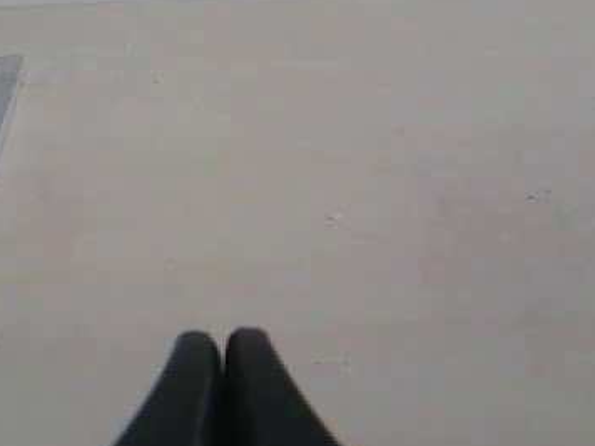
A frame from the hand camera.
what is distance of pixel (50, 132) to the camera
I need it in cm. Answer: around 49.0 cm
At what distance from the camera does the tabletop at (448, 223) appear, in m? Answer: around 0.414 m
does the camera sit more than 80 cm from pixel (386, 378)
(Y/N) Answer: N
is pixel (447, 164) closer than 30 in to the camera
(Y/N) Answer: Y
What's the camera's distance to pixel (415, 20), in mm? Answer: around 603 mm
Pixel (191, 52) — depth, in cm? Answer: around 57.5 cm
